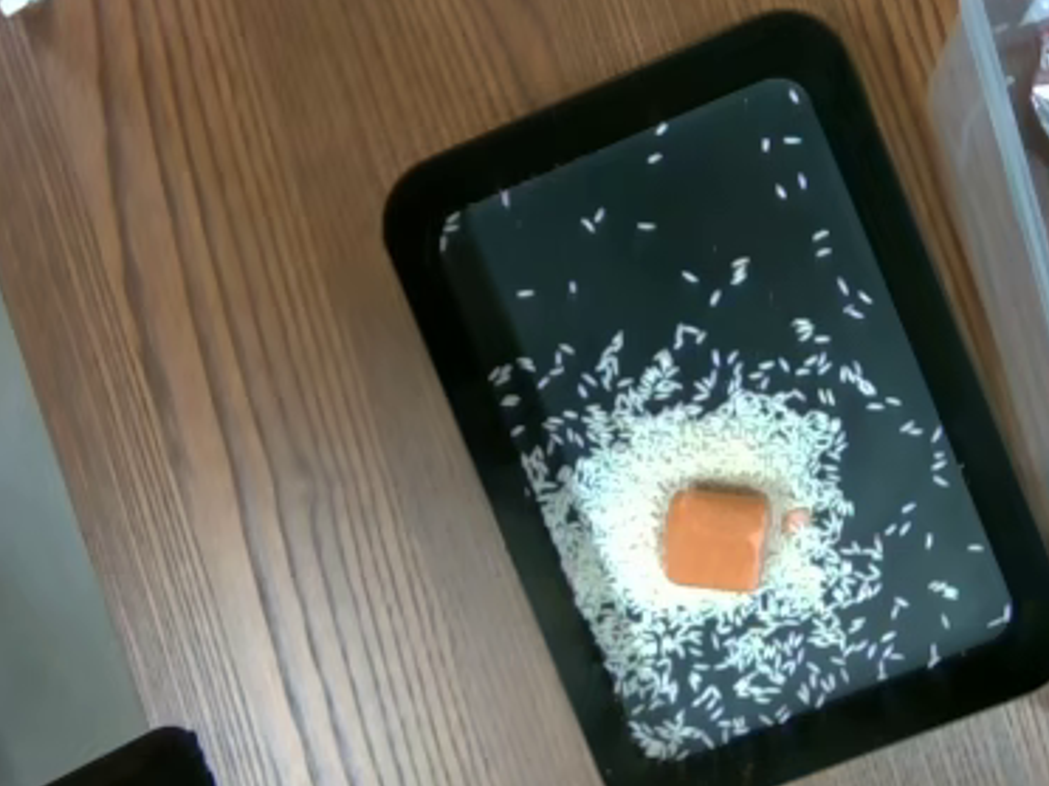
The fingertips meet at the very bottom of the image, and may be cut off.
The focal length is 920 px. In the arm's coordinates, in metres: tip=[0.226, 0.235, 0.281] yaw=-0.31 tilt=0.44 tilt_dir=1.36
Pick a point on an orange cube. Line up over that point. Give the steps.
Orange cube: pixel (714, 536)
Spot straight below the gripper: (675, 532)
Gap right in the image ≈ 0.015 m
Gap up in the image ≈ -0.001 m
Image right, in the arm's axes = (cos(yaw), sin(yaw)) = (cos(-0.31), sin(-0.31)) = (0.952, -0.305)
Image up, in the arm's axes = (-sin(yaw), cos(yaw)) = (0.305, 0.952)
Move = gap right × image right + gap up × image up = 0.015 × (0.952, -0.305) + (-0.001) × (0.305, 0.952) = (0.014, -0.006) m
Goal = tip + move = (0.226, 0.235) + (0.014, -0.006) = (0.240, 0.229) m
Length of the move = √(0.014² + (-0.006)²) = 0.015 m
Already lined up (within 0.02 m)? 0.015 < 0.02, so yes
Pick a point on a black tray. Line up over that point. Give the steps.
Black tray: pixel (929, 708)
Spot straight below the gripper: (675, 532)
Gap right in the image ≈ 0.104 m
Gap up in the image ≈ -0.072 m
Image right, in the arm's axes = (cos(yaw), sin(yaw)) = (cos(-0.31), sin(-0.31)) = (0.952, -0.305)
Image up, in the arm's axes = (-sin(yaw), cos(yaw)) = (0.305, 0.952)
Move = gap right × image right + gap up × image up = 0.104 × (0.952, -0.305) + (-0.072) × (0.305, 0.952) = (0.077, -0.100) m
Goal = tip + move = (0.226, 0.235) + (0.077, -0.100) = (0.303, 0.135) m
Length of the move = √(0.077² + (-0.100)²) = 0.126 m
Already lined up (within 0.02 m)? 0.126 ≥ 0.02, so no
